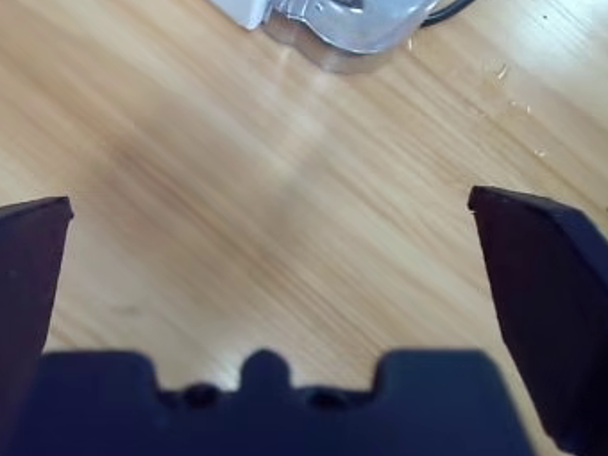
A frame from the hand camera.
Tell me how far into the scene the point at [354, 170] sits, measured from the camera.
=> 286 mm from the camera.
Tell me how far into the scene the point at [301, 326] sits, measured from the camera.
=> 267 mm from the camera.
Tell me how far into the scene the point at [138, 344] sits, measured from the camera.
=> 248 mm from the camera.
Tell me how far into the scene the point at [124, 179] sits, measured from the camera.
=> 259 mm from the camera.
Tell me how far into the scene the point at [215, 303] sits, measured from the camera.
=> 259 mm from the camera.
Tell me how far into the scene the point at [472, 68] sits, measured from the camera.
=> 310 mm from the camera.
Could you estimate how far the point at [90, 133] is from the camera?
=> Around 258 mm.
